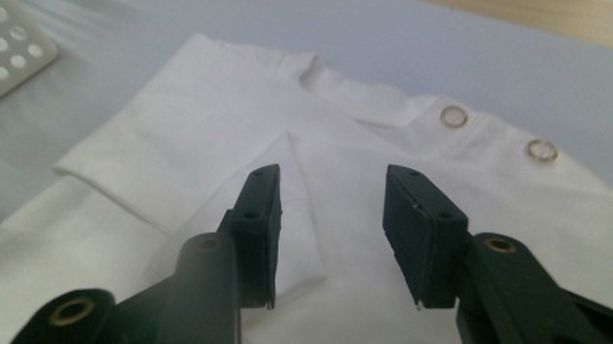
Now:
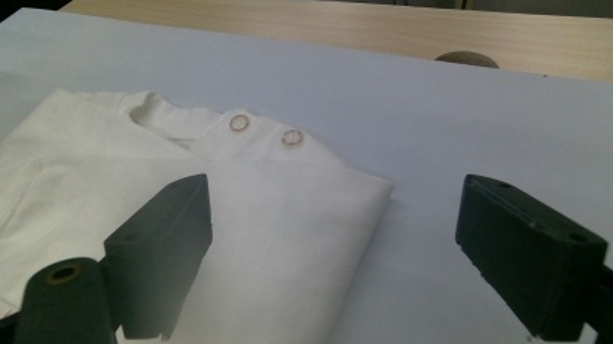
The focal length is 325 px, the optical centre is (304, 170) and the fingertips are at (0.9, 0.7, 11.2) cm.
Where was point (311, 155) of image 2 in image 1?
[574, 179]
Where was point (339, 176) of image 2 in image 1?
out of view
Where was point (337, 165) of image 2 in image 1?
[612, 197]
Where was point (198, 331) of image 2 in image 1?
out of view
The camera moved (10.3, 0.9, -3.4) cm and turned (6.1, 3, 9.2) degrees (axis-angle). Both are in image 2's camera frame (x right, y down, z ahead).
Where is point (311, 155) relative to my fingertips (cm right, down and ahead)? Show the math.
In image 1: (574, 179)
Lens distortion: small
Without the rotation = (574, 179) rotated by (-6.1, -3, -9.2) degrees = (548, 172)
Parallax in x = 548 − 311 = 237 px
Pixels from centre = 548 − 304 = 244 px
Depth = (focal length × move right − pixels from centre × move ahead) ÷ parallax = (325 × 10.3 − 244 × (-3.4)) ÷ 237 = (3347.5 − (-829.6)) ÷ 237 = 4177.1 ÷ 237 = 17.6 cm
Right of the camera = (x − centre x) × depth ÷ focal length = (311 − 304) × 17.6 ÷ 325 = 0.4 cm
Down from the camera = (y − centre y) × depth ÷ focal length = (155 − 170) × 17.6 ÷ 325 = -0.8 cm
Offset = (right, down, depth) − fingertips = (0.4, -0.8, 17.6) − (0.9, 0.7, 11.2) = (-0.5, -1.5, 6.4) cm
Between the fingers? no
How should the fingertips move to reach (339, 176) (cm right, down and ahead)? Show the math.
In image 1: out of view, so can't triangulate
Depth by eye ≈ 16.3 cm
Right of the camera = (x − centre x) × depth ÷ focal length = (339 − 304) × 16.3 ÷ 325 = 1.8 cm
Down from the camera = (y − centre y) × depth ÷ focal length = (176 − 170) × 16.3 ÷ 325 = 0.3 cm
Offset = (right, down, depth) − fingertips = (1.8, 0.3, 16.3) − (0.9, 0.7, 11.2) = (0.9, -0.4, 5.1) cm
Between the fingers? no
